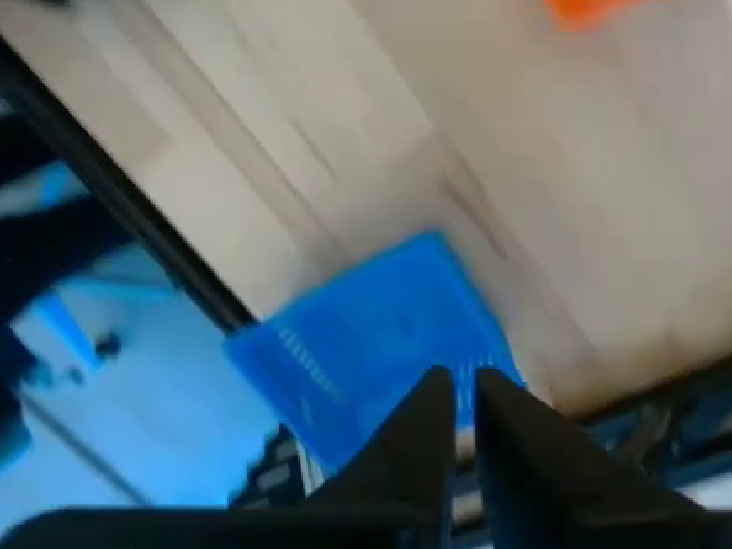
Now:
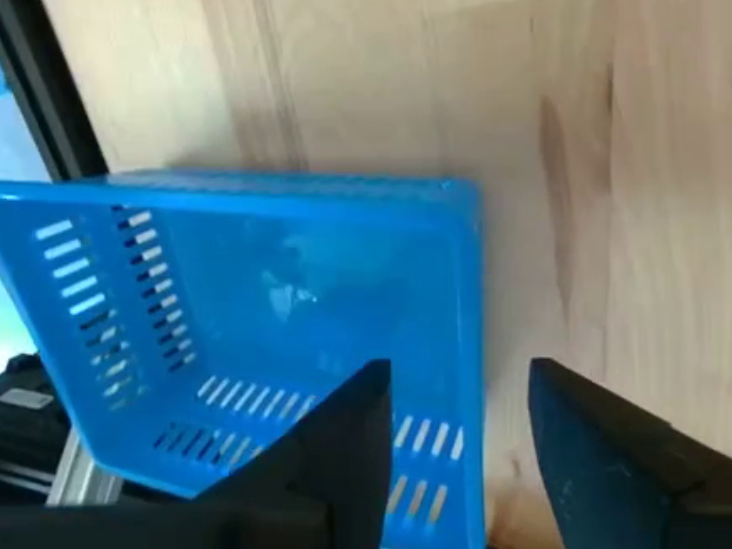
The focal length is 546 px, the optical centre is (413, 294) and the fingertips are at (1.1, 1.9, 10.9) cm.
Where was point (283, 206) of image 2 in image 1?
[353, 281]
